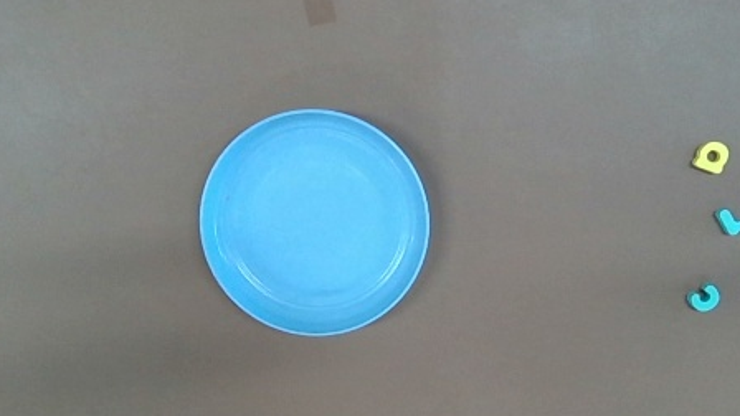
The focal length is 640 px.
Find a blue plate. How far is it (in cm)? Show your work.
Pixel: (314, 222)
Endpoints: (200, 222), (428, 222)
Size in pixels = 428 - 200 = 228 px
Actual size ≈ 19.6 cm
Distance = focal length * actual size / size in pixels = 640 * 19.6 / 228 = 55.0 cm
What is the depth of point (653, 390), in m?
0.595
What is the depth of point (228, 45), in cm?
54.2
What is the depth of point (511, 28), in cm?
53.1
